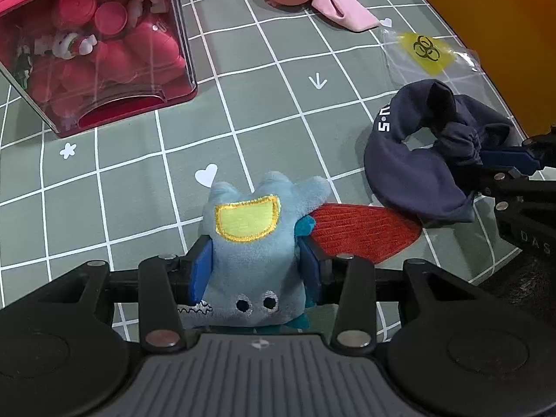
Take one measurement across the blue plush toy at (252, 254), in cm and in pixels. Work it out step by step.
Real span ≈ 7.4 cm
Opposite edges: (237, 326), (271, 172)
Span in the image = √((271 − 237)² + (326 − 172)²) = 158 px
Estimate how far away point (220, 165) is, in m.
0.202
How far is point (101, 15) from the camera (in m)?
0.147
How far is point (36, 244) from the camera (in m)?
0.177
